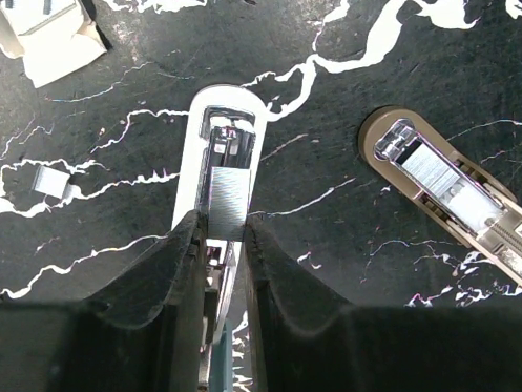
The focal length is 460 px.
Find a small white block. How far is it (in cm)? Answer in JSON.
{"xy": [51, 180], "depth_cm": 18.2}
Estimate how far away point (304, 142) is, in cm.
18.6
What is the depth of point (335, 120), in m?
0.185
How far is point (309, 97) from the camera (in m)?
0.180
